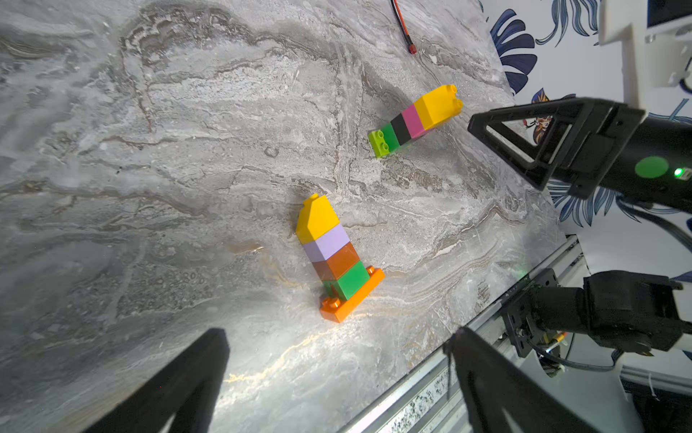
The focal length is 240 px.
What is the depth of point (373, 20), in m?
0.373
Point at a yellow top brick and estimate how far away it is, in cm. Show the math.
Pixel: (318, 218)
Edge pixels: (296, 229), (330, 205)
Apparent size = sqrt((330 - 296)**2 + (229 - 205)**2) = 42 px
Actual size ~ 3.9 cm
Depth = focal length * actual size / apparent size = 240 * 3.9 / 42 = 22.3 cm
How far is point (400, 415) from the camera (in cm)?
24.9
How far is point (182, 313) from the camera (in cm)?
17.9
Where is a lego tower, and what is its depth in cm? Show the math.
Pixel: (349, 281)
Edge pixels: (298, 221), (359, 302)
Apparent size = sqrt((359 - 298)**2 + (302 - 221)**2) = 101 px
Actual size ~ 9.1 cm
Depth = focal length * actual size / apparent size = 240 * 9.1 / 101 = 21.6 cm
